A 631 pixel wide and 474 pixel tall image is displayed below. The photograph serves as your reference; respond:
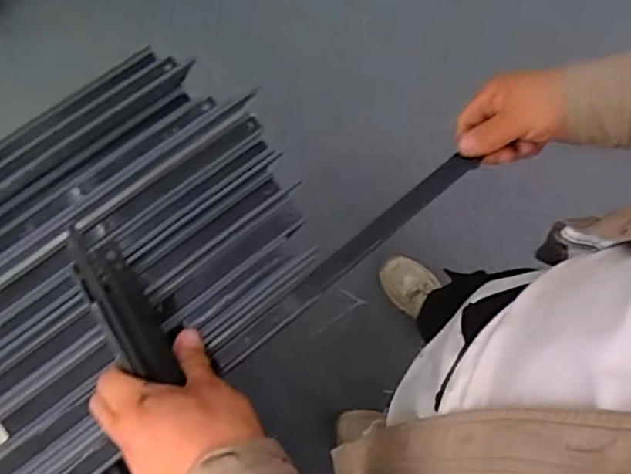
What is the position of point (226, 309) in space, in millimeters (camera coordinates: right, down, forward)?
(-74, 60, 491)

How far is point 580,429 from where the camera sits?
10.60 inches

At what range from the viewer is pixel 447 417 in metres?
0.386

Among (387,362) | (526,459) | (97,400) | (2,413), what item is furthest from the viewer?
(387,362)

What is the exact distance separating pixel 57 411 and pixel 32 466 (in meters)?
0.043

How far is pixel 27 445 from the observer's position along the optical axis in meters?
0.452

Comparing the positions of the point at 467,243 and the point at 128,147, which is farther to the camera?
the point at 467,243

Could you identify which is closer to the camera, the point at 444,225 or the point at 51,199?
the point at 51,199

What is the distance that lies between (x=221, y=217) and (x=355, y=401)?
3.110 ft

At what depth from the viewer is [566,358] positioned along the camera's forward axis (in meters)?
0.309

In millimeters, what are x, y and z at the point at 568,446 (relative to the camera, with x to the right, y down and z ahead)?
(115, 95, 269)

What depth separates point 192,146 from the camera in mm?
498

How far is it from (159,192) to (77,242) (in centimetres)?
11.6

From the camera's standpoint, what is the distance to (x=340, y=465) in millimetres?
601

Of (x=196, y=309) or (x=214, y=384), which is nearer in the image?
(x=214, y=384)

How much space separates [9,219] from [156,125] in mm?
137

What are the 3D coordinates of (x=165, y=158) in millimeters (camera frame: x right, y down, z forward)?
(-125, -65, 494)

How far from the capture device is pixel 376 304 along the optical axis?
4.507 ft

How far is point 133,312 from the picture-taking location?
0.410 metres

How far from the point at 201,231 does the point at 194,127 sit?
0.087 metres

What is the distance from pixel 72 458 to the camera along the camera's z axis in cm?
45.6

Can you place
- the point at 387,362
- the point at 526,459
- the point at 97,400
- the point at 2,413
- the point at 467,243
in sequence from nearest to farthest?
the point at 526,459 → the point at 97,400 → the point at 2,413 → the point at 387,362 → the point at 467,243

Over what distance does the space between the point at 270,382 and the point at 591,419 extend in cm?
111.5
